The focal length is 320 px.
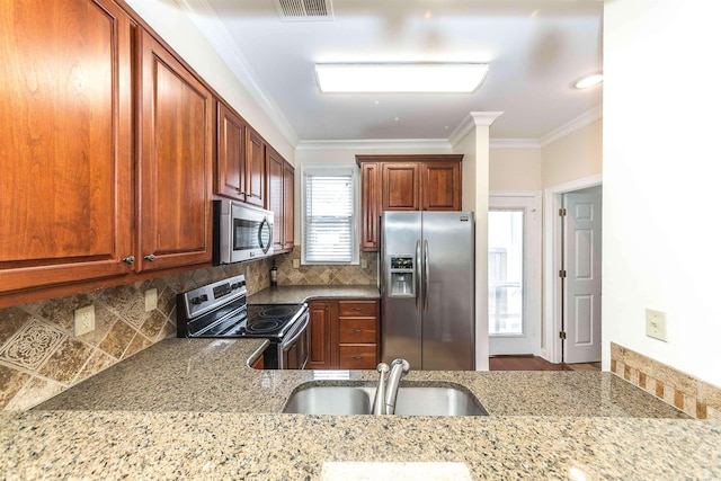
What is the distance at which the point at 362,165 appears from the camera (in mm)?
3555

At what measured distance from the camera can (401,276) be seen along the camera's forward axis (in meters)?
3.12

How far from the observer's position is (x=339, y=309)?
10.3 ft

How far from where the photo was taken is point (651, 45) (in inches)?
42.1

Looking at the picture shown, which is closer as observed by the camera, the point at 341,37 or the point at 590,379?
the point at 590,379

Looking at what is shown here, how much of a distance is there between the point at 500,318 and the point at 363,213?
85.0 inches

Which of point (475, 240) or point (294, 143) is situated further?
point (294, 143)

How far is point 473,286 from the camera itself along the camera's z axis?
3029 mm

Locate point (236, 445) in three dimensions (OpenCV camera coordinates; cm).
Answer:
(-23, 38, 58)

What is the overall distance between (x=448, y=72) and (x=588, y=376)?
1997 millimetres

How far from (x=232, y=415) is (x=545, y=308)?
4.00 metres

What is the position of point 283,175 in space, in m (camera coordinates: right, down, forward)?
(-0.79, -0.67, 3.23)

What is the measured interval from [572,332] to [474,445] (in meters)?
3.95

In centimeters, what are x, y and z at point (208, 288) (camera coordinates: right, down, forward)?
(-99, 32, 206)

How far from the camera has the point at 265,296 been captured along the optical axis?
307 centimetres

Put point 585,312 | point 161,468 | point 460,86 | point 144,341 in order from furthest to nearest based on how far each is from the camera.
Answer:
point 585,312, point 460,86, point 144,341, point 161,468

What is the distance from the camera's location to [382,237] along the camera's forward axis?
3.13 metres

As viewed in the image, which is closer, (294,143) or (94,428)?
(94,428)

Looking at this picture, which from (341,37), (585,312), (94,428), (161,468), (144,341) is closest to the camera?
(161,468)

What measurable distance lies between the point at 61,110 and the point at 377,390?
1.21 meters

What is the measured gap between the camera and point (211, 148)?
1652 mm

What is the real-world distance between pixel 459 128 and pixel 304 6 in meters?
2.20

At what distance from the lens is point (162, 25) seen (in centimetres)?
143
